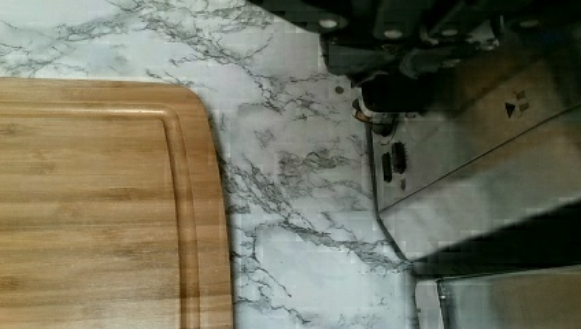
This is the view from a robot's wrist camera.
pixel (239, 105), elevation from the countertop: 0 mm
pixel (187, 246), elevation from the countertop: 17 mm
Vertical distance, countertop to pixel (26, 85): 19 mm
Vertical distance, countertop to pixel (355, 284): 0 mm
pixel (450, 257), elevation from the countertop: 62 mm
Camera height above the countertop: 253 mm
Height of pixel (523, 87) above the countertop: 148 mm
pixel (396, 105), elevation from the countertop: 87 mm
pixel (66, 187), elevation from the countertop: 19 mm
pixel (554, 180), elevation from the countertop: 141 mm
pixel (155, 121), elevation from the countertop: 19 mm
